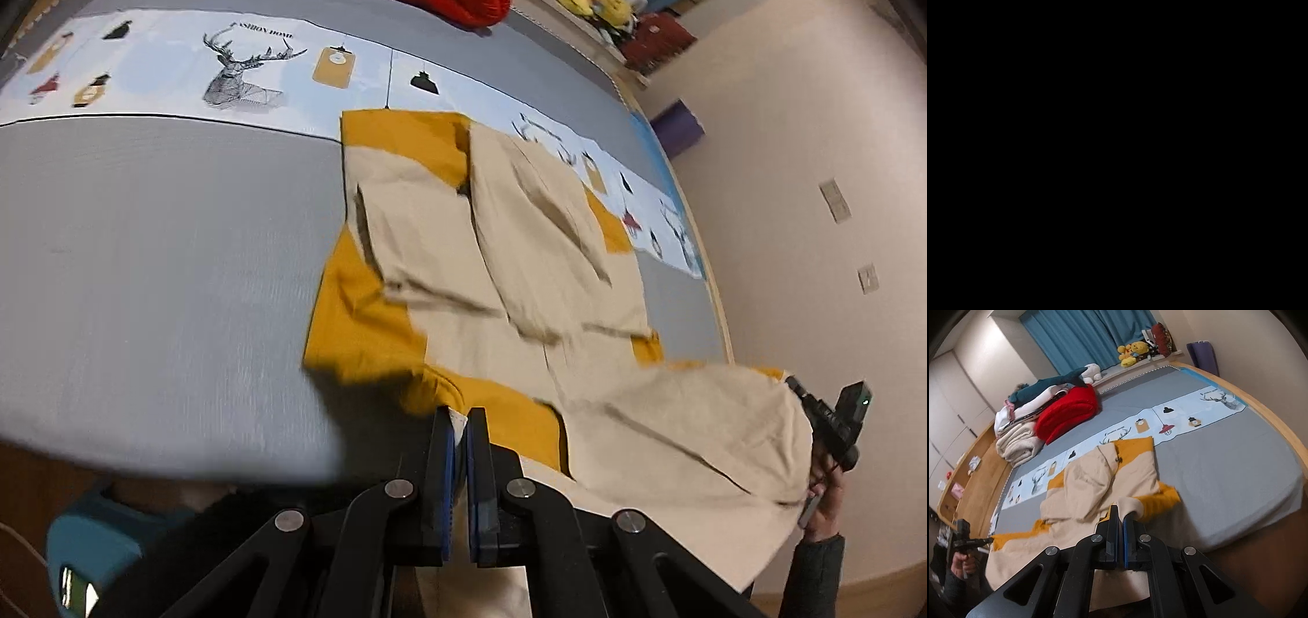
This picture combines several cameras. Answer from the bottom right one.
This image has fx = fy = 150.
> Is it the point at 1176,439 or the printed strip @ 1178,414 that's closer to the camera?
Between the printed strip @ 1178,414 and the point at 1176,439, the nearer to the camera turns out to be the point at 1176,439.
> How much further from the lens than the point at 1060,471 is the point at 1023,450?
The depth of the point at 1023,450 exceeds that of the point at 1060,471 by 42.7 cm.
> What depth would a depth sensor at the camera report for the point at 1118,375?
From the lens, the point at 1118,375 is about 124.0 cm away.
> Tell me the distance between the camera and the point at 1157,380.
The distance from the camera to the point at 1157,380 is 100.0 cm.
